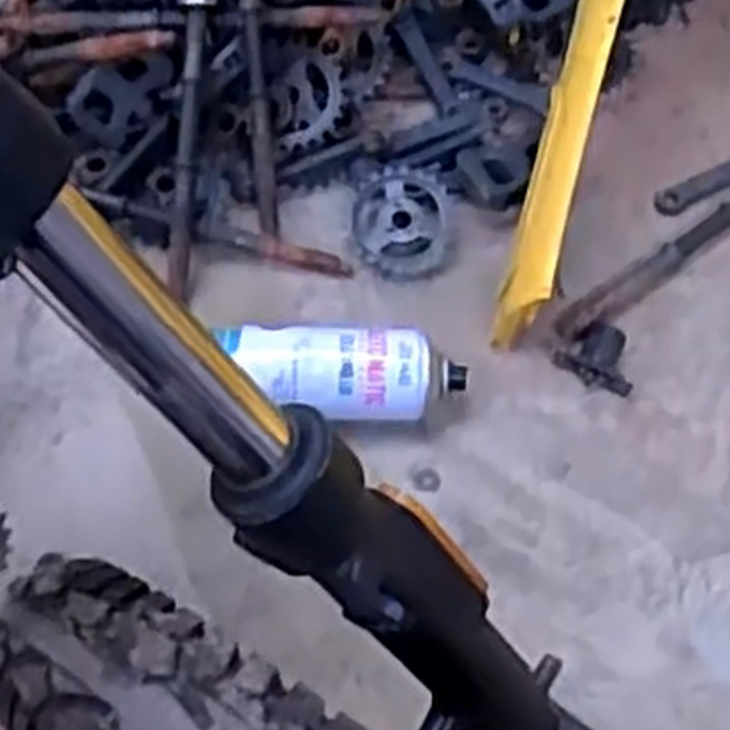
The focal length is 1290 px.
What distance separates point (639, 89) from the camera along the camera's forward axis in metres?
1.12

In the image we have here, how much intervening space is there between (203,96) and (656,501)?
47.2 cm

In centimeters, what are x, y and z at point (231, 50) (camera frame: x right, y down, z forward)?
(-10.6, -25.0, 101.7)

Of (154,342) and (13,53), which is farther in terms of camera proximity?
(13,53)

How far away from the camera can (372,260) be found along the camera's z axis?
1.02 m

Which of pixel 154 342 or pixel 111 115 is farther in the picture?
pixel 111 115

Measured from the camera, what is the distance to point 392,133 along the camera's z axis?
107.5cm

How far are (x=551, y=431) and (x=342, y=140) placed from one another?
296 millimetres

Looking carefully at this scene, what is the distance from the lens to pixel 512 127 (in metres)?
1.06

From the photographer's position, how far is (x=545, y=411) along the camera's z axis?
96.2 centimetres

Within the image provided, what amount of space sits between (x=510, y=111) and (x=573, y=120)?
140 mm

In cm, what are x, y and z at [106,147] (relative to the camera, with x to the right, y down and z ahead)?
(-21.0, -17.7, 104.6)

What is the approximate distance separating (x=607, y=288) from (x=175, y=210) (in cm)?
34.3

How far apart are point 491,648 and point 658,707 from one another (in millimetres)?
413

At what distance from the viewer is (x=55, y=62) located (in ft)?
3.41

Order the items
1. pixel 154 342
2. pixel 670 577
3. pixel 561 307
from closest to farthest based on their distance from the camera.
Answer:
pixel 154 342 → pixel 670 577 → pixel 561 307

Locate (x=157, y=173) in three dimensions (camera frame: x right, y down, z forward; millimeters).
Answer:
(-166, -154, 1035)

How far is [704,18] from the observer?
3.833ft

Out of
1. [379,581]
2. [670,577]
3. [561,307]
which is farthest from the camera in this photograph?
[561,307]

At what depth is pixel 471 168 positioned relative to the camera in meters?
1.03

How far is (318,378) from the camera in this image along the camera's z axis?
914 millimetres

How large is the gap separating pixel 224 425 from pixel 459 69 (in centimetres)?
77.3
